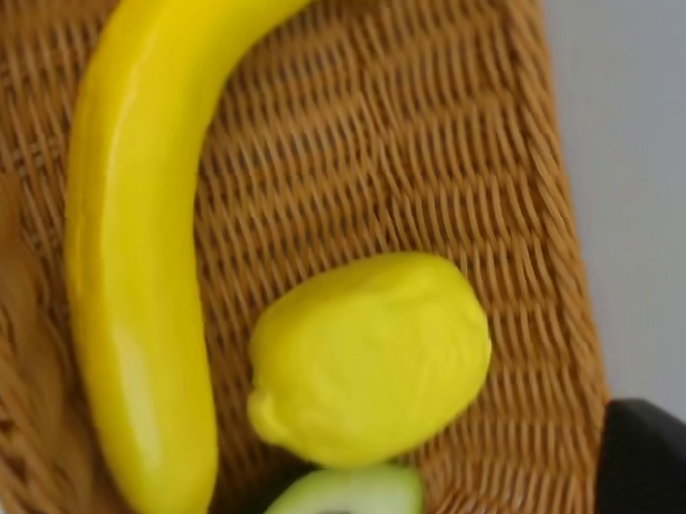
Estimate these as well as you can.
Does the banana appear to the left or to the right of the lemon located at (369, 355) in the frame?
left
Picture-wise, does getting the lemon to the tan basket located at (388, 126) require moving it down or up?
up
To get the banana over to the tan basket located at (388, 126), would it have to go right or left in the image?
right
